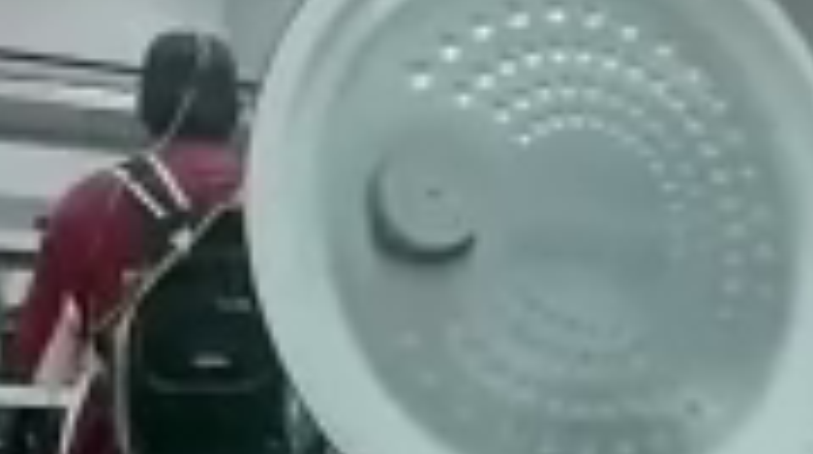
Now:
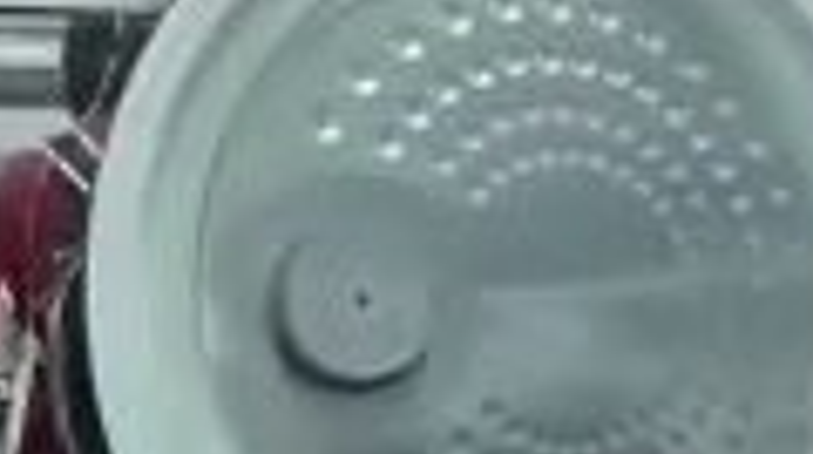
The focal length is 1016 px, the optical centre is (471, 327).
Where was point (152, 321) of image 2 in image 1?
[287, 187]
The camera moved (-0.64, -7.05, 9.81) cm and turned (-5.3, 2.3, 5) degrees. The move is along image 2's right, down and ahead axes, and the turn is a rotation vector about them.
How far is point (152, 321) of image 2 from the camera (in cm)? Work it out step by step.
Same point in image 1: (287, 187)
Lens distortion: small
With the camera's turn undone = (287, 187) rotated by (5.3, -2.3, -5) degrees = (225, 107)
Disparity in y = 107 - 321 = -214 px
Pixels from centre = 107 - 327 = -220 px
Depth = (focal length * move down - pixels from centre * move ahead) / disparity = (1016 * (-7.05) - (-220) * 9.81) / (-214) = (-7162.8 - (-2158.2)) / (-214) = -5004.6 / (-214) = 23.4 cm
